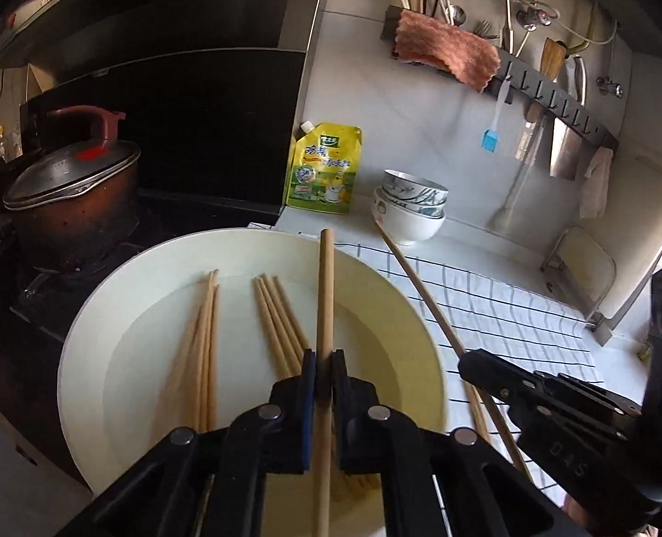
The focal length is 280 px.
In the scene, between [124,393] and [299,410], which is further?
[124,393]

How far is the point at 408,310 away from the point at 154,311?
24.4 cm

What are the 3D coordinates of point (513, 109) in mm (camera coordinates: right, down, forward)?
(371, -331, 415)

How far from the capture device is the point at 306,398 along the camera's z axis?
0.274ft

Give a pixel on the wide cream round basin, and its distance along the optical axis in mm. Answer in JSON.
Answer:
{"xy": [93, 337], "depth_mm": 163}

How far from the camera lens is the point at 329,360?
11.5 cm

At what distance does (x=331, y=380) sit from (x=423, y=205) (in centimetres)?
38.1

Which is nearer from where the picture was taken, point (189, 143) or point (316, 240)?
point (316, 240)

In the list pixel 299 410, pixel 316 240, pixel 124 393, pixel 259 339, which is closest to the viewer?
pixel 299 410

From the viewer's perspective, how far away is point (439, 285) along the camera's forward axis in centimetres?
40.7

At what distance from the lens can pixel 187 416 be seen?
166 mm

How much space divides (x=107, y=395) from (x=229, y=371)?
0.113 meters

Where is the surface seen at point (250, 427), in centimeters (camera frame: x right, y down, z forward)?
(-2.2, 4.4, 6.7)

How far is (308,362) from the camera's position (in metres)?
0.107

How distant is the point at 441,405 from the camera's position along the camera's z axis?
0.535 feet

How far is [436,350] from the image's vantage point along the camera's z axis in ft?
0.655

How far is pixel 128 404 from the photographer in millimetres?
158

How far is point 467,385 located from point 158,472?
30.7 centimetres
